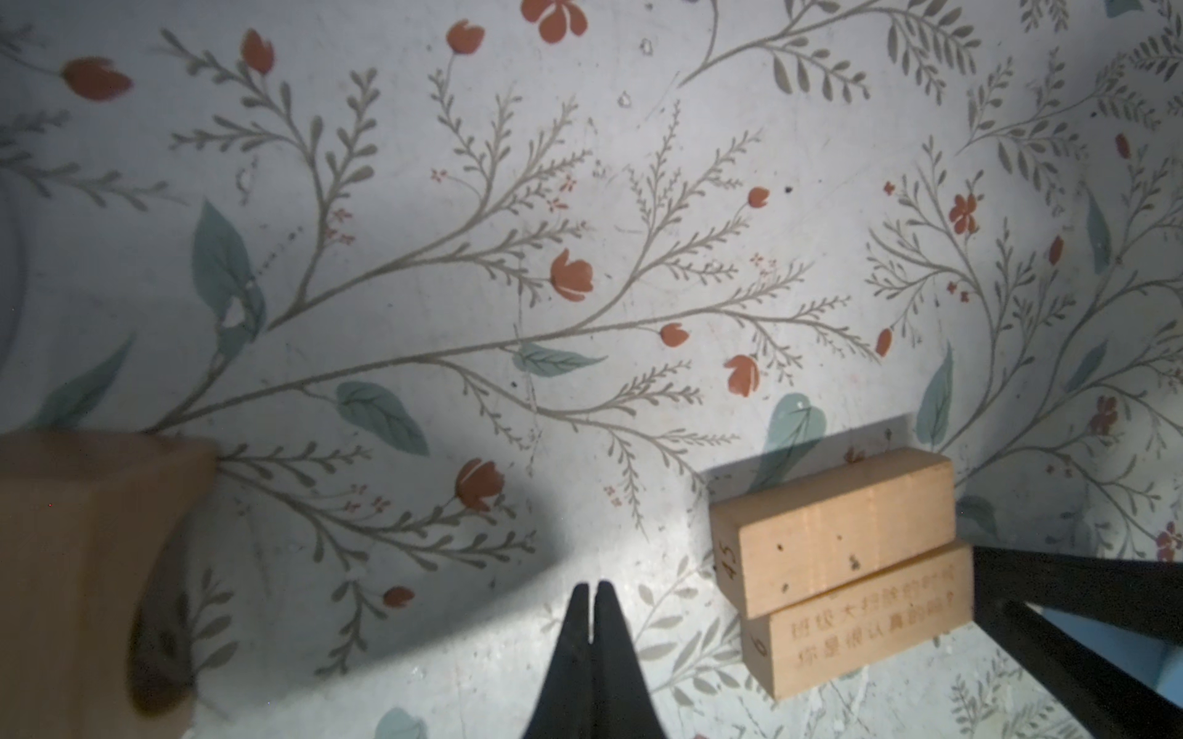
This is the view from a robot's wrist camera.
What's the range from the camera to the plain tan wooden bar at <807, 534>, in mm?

about 112 mm

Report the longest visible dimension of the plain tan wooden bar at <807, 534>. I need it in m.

about 0.076 m

